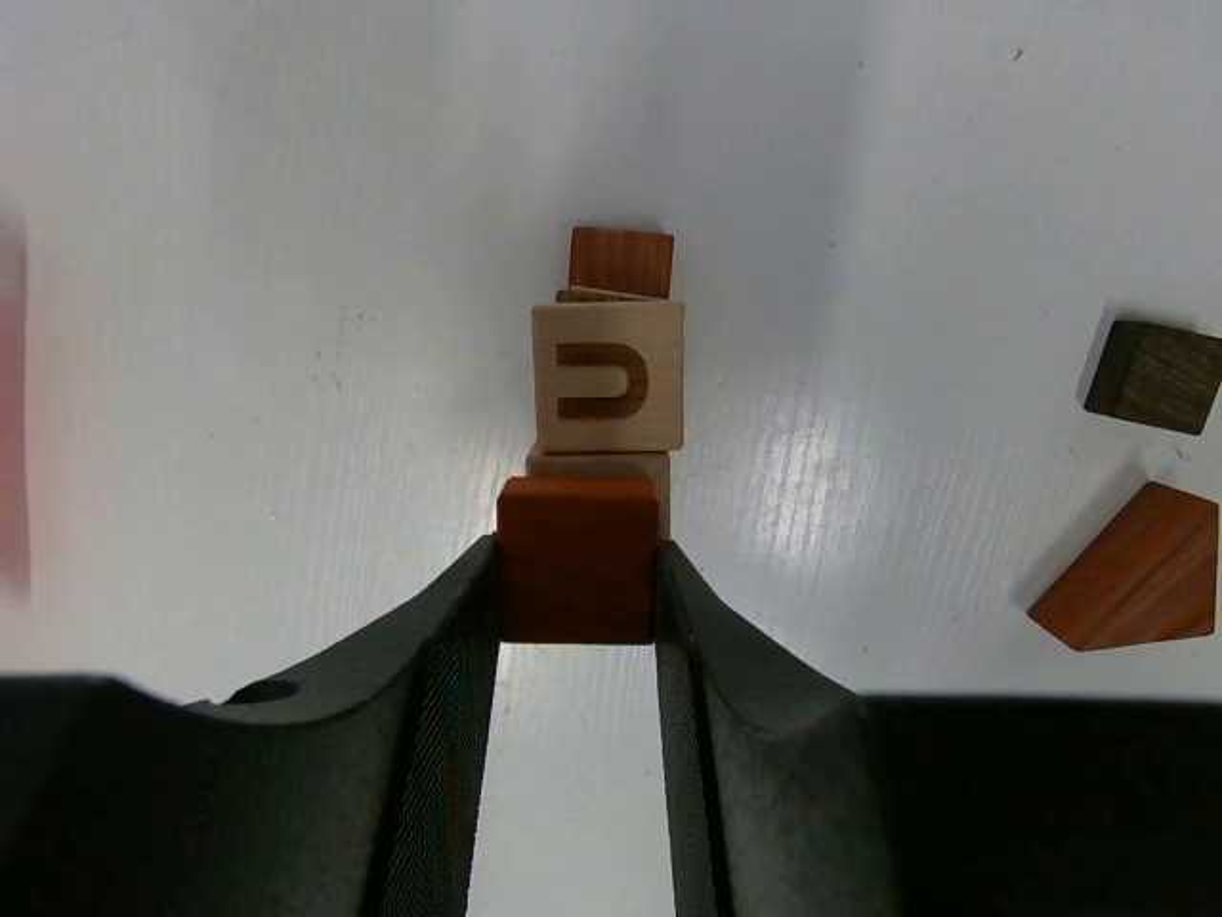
the tan U-marked block located at (608, 358) is the destination; in depth from the camera, the dark brown block located at (1138, 587) goes closer
the reddish-brown block located at (575, 535) is the destination; in depth from the camera, the dark brown block located at (1138, 587) goes closer
In the image, the tan U-marked block located at (608, 358) is, relative to the dark brown block located at (1138, 587), on the left.
